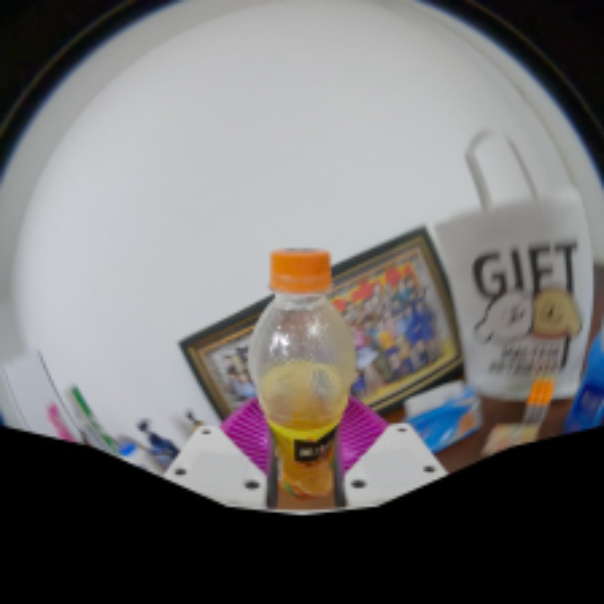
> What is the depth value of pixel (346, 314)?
19.0 inches
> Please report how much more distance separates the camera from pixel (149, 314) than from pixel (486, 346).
9.0 inches
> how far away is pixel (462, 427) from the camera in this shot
11.4 inches
